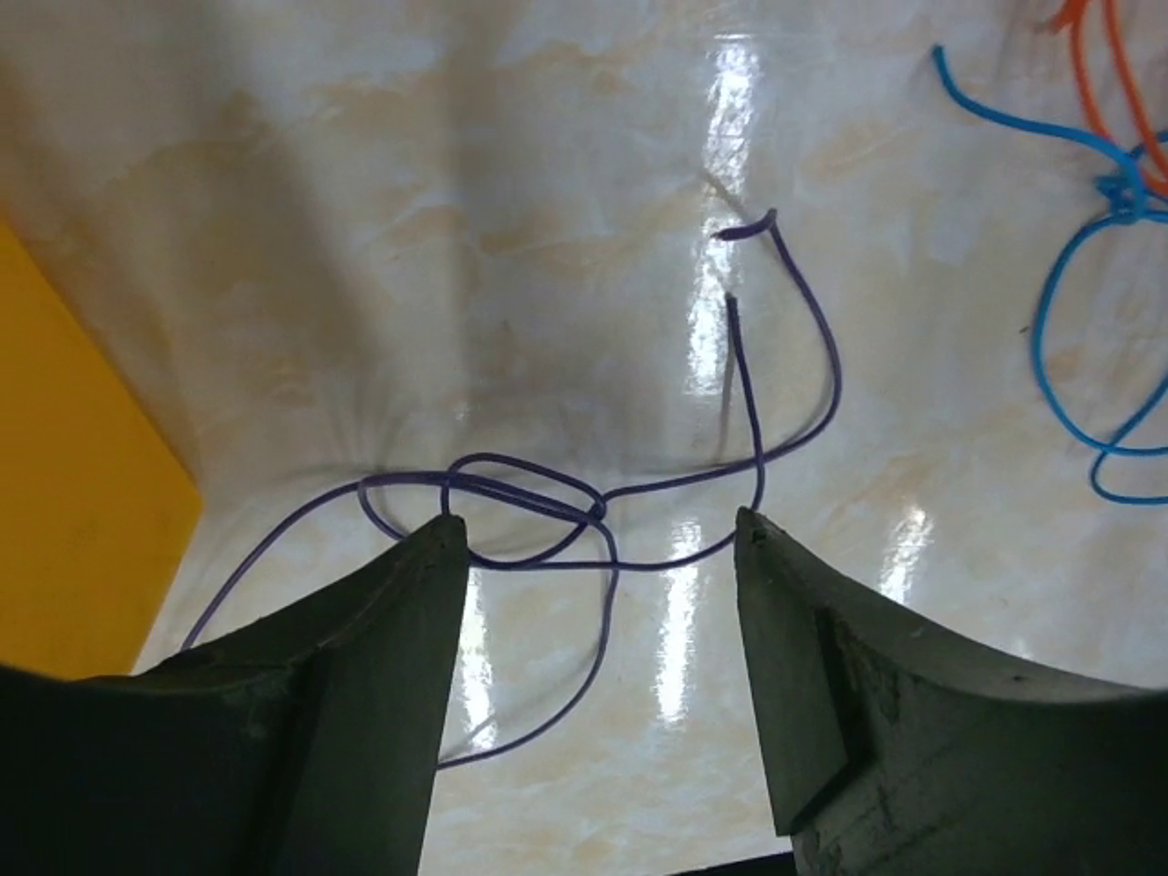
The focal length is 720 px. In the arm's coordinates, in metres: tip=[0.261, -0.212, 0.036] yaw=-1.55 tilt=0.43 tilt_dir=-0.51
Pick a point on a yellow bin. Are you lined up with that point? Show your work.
Yellow bin: pixel (99, 502)
Going straight down, the gripper lands at: (576, 473)
Error right in the image: about -0.085 m
Error up in the image: about 0.026 m, ignoring height (the point only appears below the landing spot because of the viewpoint)
Image right, in the arm's axes = (cos(yaw), sin(yaw)) = (cos(-1.55), sin(-1.55)) = (0.021, -1.000)
Image up, in the arm's axes = (-sin(yaw), cos(yaw)) = (1.000, 0.021)
Move = error right * image right + error up * image up = -0.085 * (0.021, -1.000) + 0.026 * (1.000, 0.021) = (0.024, 0.086) m
Goal = tip + move = (0.261, -0.212) + (0.024, 0.086) = (0.285, -0.126) m
Distance to move = sqrt(0.024^2 + 0.086^2) = 0.089 m
Lined up (within 0.02 m)? 0.089 >= 0.02, so no
